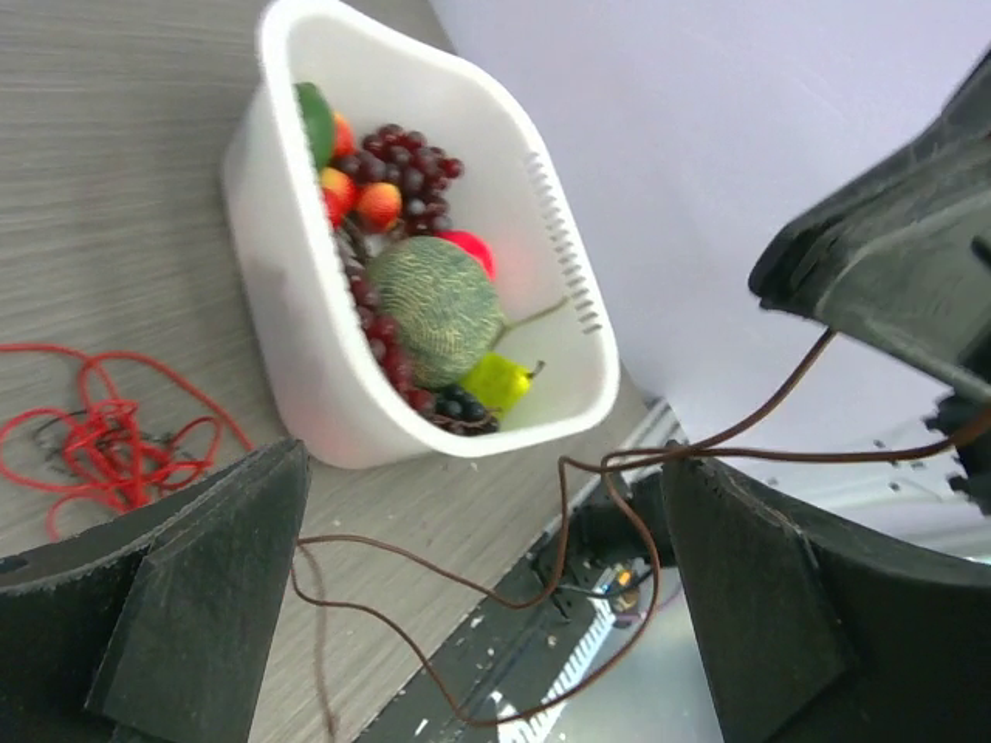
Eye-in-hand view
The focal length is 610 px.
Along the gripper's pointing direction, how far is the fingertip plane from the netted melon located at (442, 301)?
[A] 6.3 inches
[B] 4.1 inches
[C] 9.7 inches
C

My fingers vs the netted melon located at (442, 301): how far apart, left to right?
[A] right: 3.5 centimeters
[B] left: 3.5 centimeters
B

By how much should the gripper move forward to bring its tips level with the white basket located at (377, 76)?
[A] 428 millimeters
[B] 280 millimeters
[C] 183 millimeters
A

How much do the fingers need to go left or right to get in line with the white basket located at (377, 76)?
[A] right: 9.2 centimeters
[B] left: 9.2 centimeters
B

